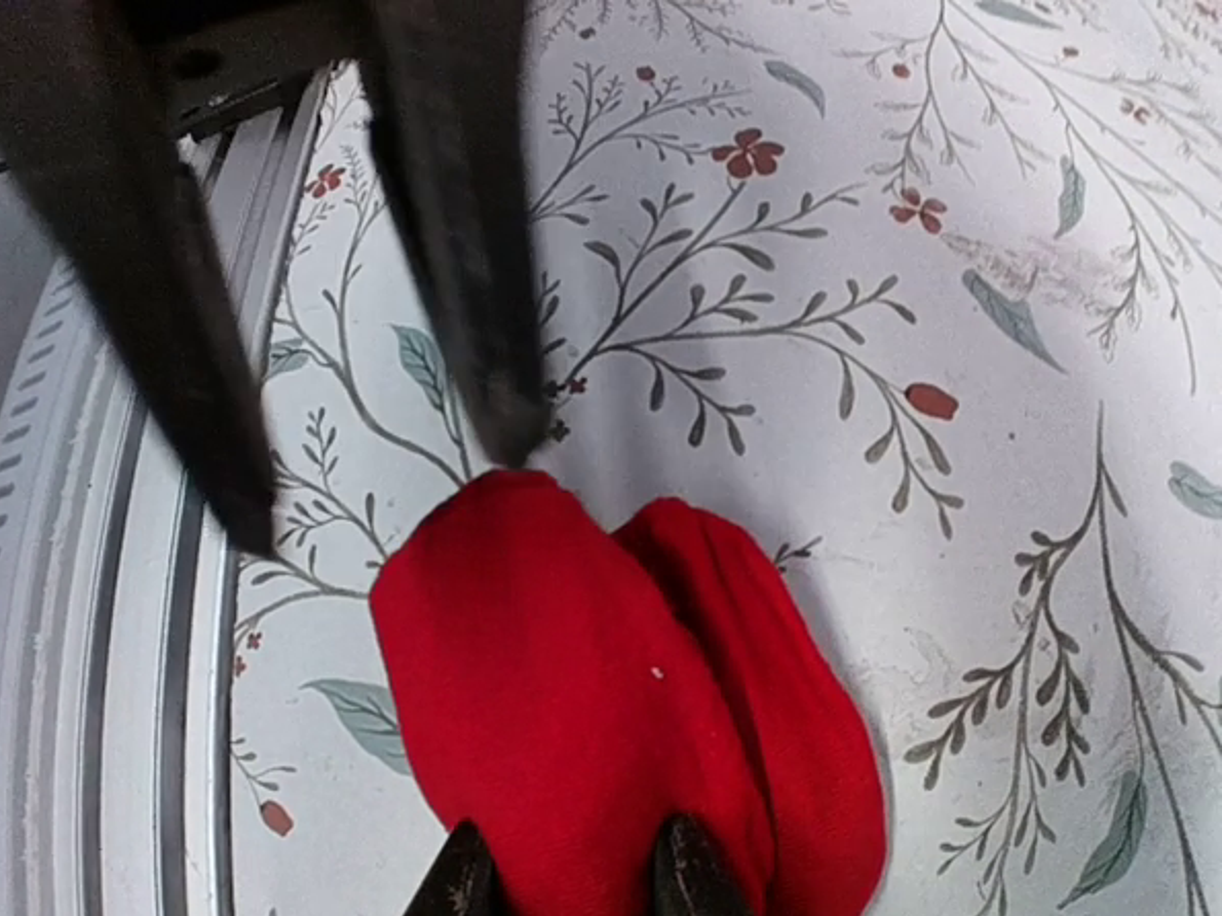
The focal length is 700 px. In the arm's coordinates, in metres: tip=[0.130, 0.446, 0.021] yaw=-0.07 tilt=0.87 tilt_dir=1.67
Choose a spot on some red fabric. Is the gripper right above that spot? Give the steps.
Red fabric: at (594, 687)
Where the gripper would land: (577, 847)
Gap right in the picture ≈ 0.008 m
Gap up in the picture ≈ 0.022 m
Picture right, in the arm's axes = (cos(yaw), sin(yaw)) = (cos(-0.07), sin(-0.07)) = (0.998, -0.070)
Picture up, in the arm's axes = (-sin(yaw), cos(yaw)) = (0.070, 0.998)
Move = gap right * picture right + gap up * picture up = 0.008 * (0.998, -0.070) + 0.022 * (0.070, 0.998) = (0.010, 0.021) m
Goal = tip + move = (0.130, 0.446) + (0.010, 0.021) = (0.140, 0.467) m
Distance to move = sqrt(0.010^2 + 0.021^2) = 0.023 m
Lined up (within 0.02 m)? 0.023 >= 0.02, so no
